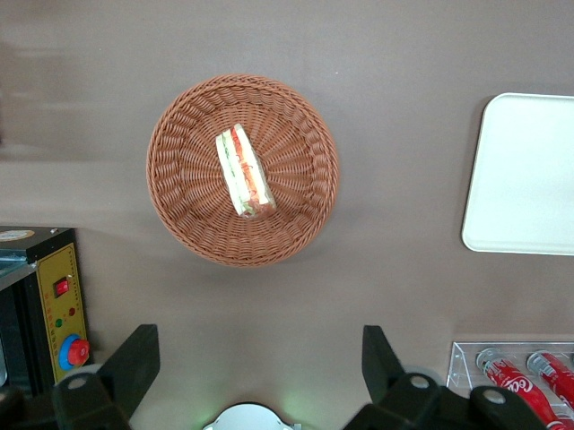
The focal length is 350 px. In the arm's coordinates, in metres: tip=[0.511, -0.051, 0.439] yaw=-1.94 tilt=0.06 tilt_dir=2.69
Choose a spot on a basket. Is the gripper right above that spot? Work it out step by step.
Basket: at (290, 136)
Spot straight below the gripper: (281, 194)
Error right in the image ≈ 0.015 m
Error up in the image ≈ 0.095 m
Image right, in the arm's axes = (cos(yaw), sin(yaw)) = (cos(-1.94), sin(-1.94)) = (-0.361, -0.933)
Image up, in the arm's axes = (-sin(yaw), cos(yaw)) = (0.933, -0.361)
Move = error right × image right + error up × image up = 0.015 × (-0.361, -0.933) + 0.095 × (0.933, -0.361) = (0.083, -0.048) m
Goal = tip + move = (0.511, -0.051) + (0.083, -0.048) = (0.594, -0.099) m
Length of the move = √(0.083² + (-0.048)²) = 0.096 m
Lined up (within 0.02 m)? 0.096 ≥ 0.02, so no
